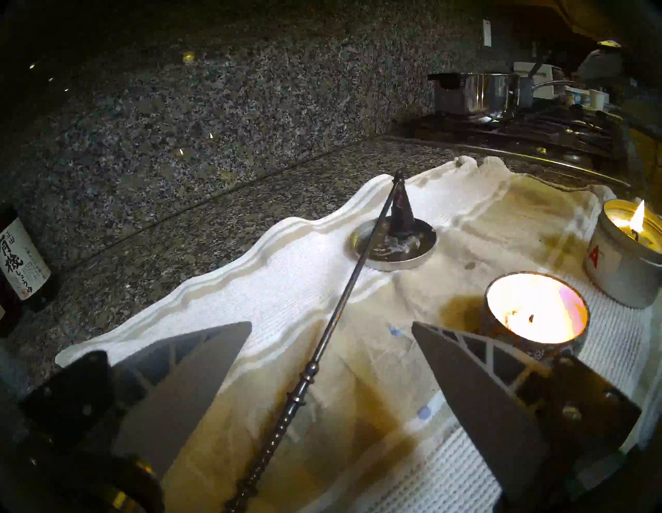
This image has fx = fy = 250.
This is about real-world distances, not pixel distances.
Distance between the spot at 292,126 and the spot at 480,114 please
=> 0.41 m
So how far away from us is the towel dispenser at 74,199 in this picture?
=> Towel dispenser not visible
